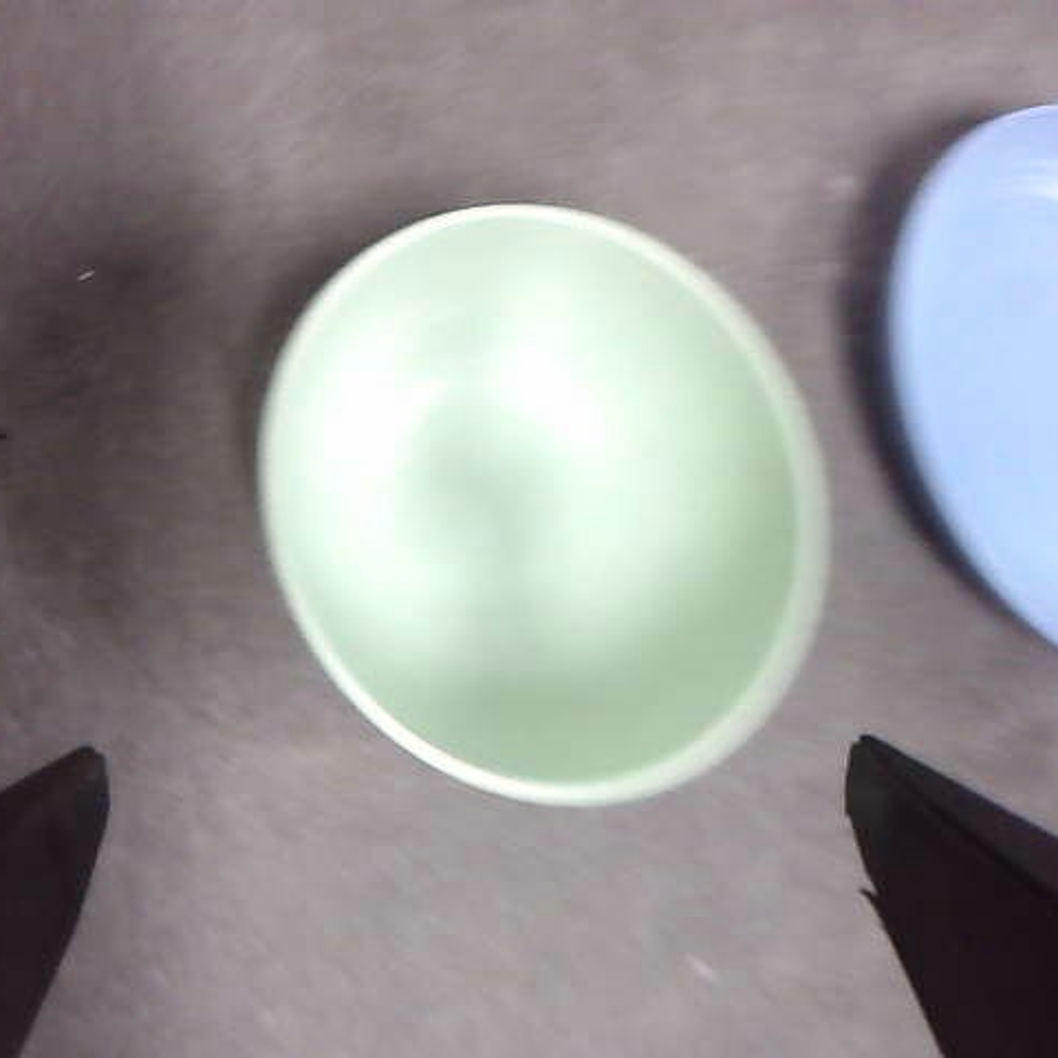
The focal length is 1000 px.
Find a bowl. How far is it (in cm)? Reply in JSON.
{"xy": [543, 503], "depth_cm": 28.9}
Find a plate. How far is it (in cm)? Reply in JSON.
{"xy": [1050, 375], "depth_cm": 34.8}
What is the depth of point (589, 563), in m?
0.28
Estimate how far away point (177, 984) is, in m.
0.23
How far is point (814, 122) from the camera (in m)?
0.34
